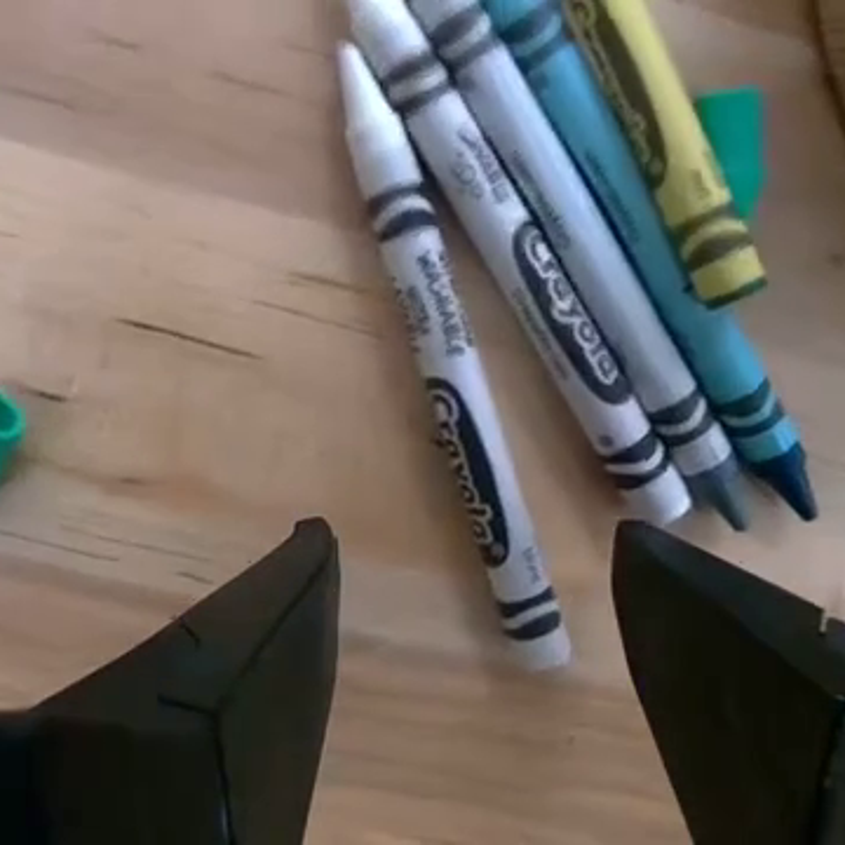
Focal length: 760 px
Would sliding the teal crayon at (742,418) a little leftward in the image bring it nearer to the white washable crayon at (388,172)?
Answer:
Yes.
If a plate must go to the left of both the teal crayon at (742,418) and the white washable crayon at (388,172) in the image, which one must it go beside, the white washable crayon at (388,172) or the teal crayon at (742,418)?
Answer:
The white washable crayon.
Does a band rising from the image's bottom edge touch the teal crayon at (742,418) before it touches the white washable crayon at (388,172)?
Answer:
Yes.
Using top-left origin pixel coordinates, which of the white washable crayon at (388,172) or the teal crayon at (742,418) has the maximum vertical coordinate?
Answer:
The teal crayon.
